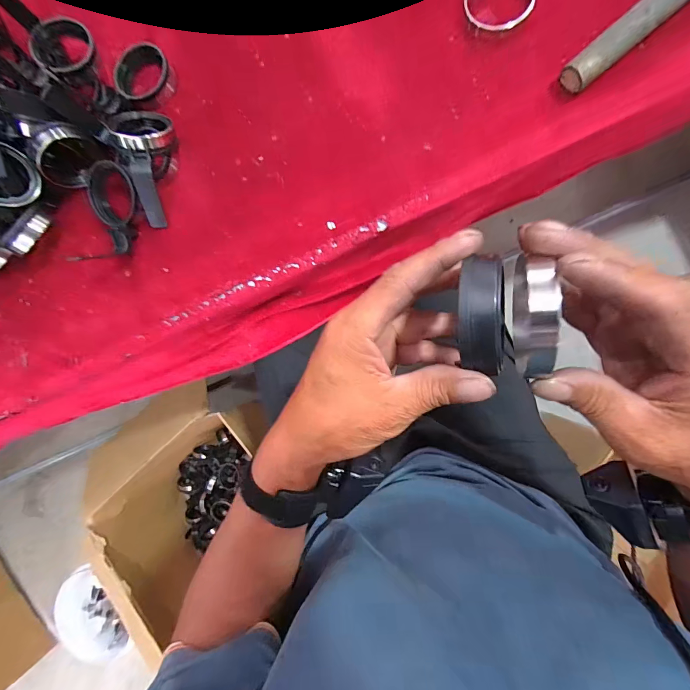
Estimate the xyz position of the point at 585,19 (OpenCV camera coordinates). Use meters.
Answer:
(0.250, -0.338, 0.349)

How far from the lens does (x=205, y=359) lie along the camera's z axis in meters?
0.463

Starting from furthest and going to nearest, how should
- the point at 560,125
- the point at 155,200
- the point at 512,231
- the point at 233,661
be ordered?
the point at 512,231
the point at 155,200
the point at 560,125
the point at 233,661

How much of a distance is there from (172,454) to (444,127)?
1.098 m

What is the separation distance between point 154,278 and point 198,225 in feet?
0.284

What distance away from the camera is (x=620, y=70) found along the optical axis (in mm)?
339

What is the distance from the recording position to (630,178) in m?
1.005

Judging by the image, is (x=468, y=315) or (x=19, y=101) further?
(x=19, y=101)

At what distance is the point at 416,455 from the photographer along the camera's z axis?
0.446m

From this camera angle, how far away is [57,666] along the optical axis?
4.123 feet

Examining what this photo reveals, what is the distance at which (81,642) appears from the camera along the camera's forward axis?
108.7cm

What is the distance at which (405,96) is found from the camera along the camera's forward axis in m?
0.376

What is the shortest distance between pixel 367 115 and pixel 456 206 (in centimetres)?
14.6

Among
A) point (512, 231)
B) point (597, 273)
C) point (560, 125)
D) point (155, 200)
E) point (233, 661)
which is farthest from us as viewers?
point (512, 231)

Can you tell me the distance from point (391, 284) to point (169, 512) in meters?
1.197

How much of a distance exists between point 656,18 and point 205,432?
121.7cm

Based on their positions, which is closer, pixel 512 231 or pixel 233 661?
pixel 233 661

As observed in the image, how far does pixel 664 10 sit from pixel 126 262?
0.623 m

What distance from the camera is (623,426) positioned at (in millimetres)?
180

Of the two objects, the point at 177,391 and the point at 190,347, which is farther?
the point at 177,391

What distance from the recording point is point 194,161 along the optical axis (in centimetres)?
41.9

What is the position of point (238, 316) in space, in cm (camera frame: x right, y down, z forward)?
(-13.1, -3.5, 41.5)

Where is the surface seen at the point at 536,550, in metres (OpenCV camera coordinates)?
(0.148, 0.159, 0.260)
